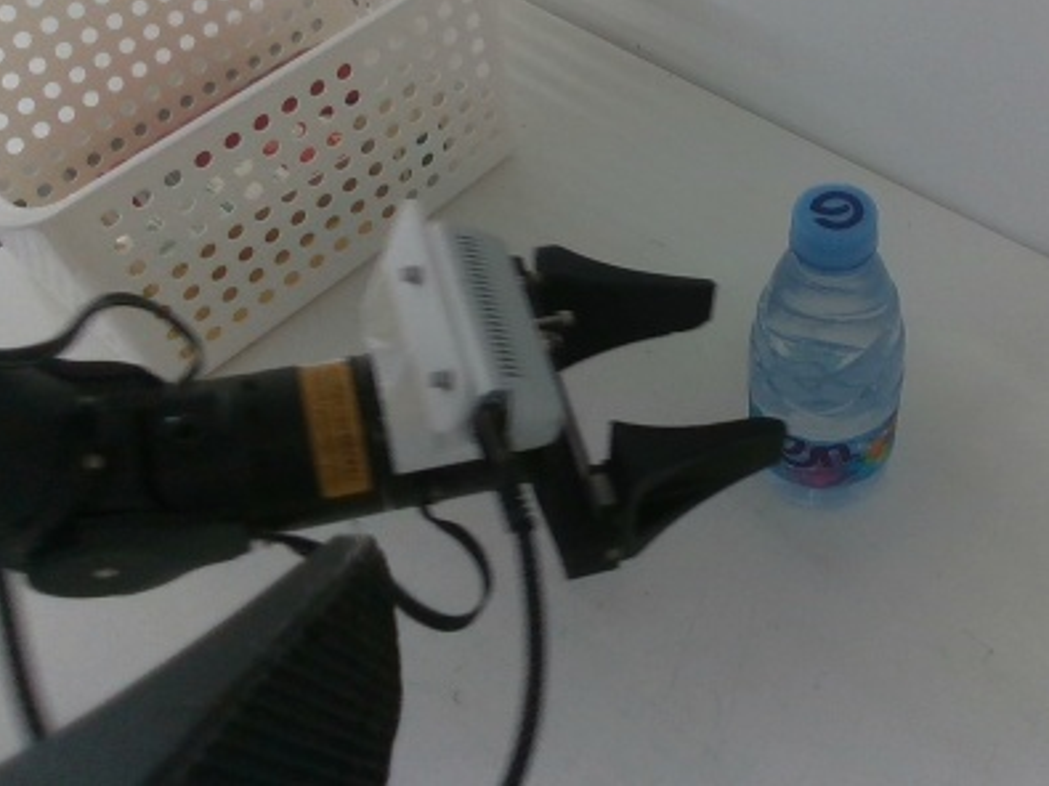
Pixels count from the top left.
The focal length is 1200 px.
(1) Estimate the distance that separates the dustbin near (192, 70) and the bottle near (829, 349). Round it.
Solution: 43 cm.
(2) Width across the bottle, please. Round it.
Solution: 6 cm.
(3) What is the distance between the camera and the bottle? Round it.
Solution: 46 cm.
